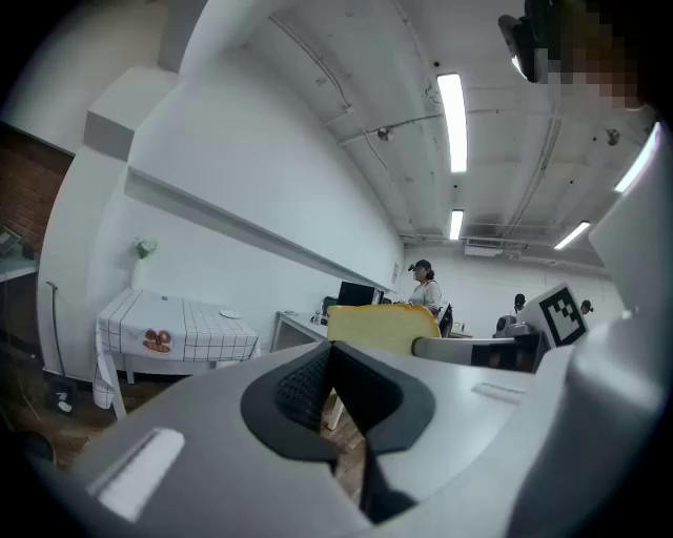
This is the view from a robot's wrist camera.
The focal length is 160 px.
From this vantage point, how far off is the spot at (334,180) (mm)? 1821 mm
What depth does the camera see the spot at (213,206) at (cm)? 89.2 cm
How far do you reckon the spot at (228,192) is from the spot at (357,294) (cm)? 132.6 cm
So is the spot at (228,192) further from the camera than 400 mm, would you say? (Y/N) Y
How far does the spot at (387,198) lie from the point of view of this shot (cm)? 287.2 cm
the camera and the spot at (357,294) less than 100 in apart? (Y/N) Y
